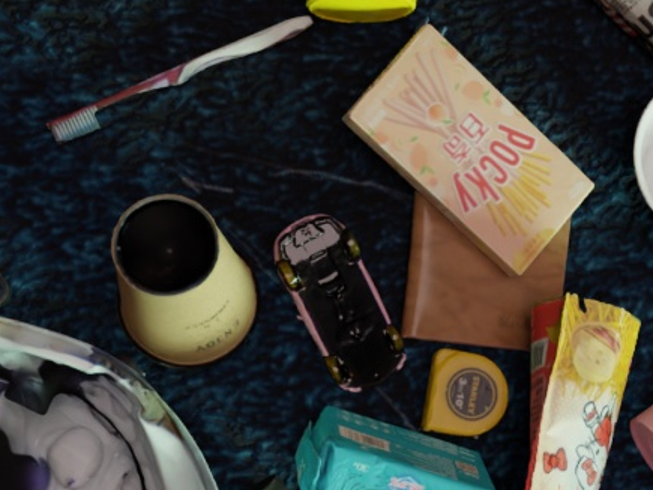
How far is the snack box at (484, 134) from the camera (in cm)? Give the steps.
Edge pixels: (383, 71), (557, 233)
Real span across the view ~ 15.9 cm
Apparent span = sqrt((557 - 383)**2 + (233 - 71)**2) = 238 px
Focal length ~ 1380 px
Depth = focal length * real span / apparent span = 1380 * 15.9 / 238 = 92.2 cm
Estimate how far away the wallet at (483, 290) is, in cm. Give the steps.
Edge pixels: (408, 265), (564, 284)
Real span across the view ~ 10.8 cm
Apparent span = sqrt((564 - 408)**2 + (284 - 265)**2) = 157 px
Depth = focal length * real span / apparent span = 1380 * 10.8 / 157 = 94.9 cm
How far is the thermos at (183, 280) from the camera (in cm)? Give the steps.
Edge pixels: (183, 195), (183, 366)
Real span across the view ~ 10.4 cm
Apparent span = 366 - 195 = 171 px
Depth = focal length * real span / apparent span = 1380 * 10.4 / 171 = 83.9 cm
